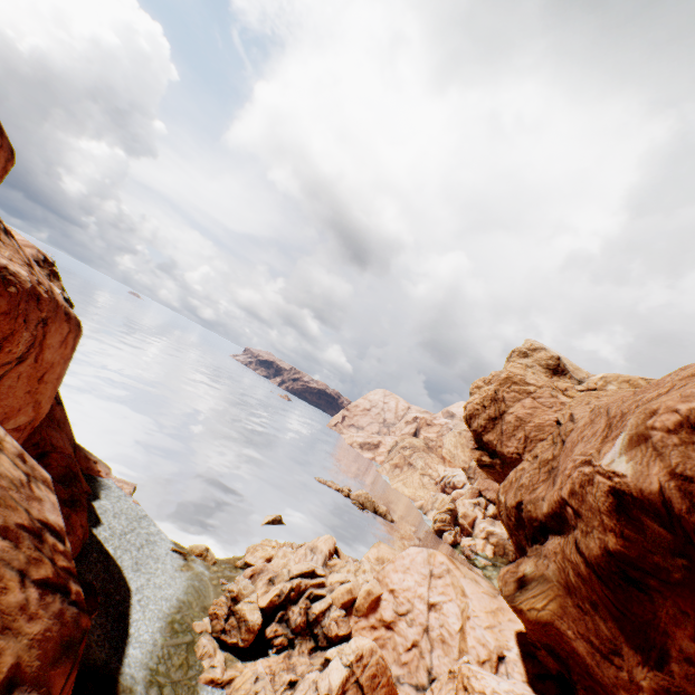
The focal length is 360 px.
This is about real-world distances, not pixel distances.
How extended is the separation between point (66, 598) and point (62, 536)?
1.09 meters

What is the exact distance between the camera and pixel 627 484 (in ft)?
41.4

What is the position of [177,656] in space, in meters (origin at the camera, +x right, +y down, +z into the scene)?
(-9.12, 16.57, 18.81)

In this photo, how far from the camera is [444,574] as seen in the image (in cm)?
2371

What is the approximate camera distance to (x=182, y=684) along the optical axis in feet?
58.1

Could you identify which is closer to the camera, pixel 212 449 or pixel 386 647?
pixel 386 647

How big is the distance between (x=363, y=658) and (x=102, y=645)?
1269 cm

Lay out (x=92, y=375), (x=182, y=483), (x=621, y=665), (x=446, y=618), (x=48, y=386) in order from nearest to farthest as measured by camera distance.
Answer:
(x=621, y=665) → (x=48, y=386) → (x=446, y=618) → (x=182, y=483) → (x=92, y=375)

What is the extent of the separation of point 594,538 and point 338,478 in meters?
69.7

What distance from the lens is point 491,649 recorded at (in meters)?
19.3

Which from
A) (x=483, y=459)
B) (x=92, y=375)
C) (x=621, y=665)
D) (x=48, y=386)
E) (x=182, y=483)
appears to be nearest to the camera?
(x=621, y=665)

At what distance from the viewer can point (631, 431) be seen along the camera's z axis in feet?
42.1

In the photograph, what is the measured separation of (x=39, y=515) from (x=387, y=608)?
25.8m

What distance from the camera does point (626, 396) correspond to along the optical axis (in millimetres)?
16448

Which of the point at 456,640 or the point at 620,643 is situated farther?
the point at 456,640

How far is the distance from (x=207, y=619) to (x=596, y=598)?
70.3 ft

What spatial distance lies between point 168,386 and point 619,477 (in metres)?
81.7

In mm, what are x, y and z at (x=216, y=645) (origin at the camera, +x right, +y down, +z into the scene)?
(-7682, 17449, 20581)

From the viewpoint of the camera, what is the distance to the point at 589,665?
1381 cm

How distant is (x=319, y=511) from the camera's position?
53.6m

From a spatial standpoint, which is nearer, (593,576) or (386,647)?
(593,576)

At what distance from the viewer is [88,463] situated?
101 ft

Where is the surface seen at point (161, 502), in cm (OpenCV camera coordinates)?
(-1790, 1497, 3398)
